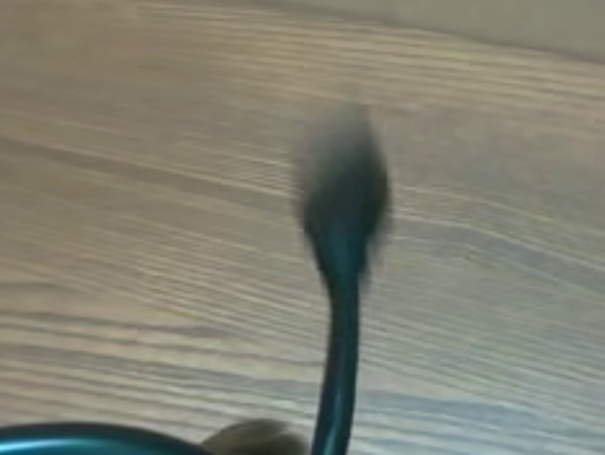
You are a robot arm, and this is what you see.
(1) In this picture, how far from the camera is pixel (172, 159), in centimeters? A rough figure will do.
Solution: ~54 cm
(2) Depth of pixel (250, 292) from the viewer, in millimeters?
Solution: ~484 mm
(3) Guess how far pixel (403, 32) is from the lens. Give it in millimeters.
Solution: ~588 mm
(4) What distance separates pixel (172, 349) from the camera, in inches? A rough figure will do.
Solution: ~18 in
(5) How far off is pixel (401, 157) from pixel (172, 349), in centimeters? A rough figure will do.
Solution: ~19 cm
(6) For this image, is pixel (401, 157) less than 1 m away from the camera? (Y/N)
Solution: Y
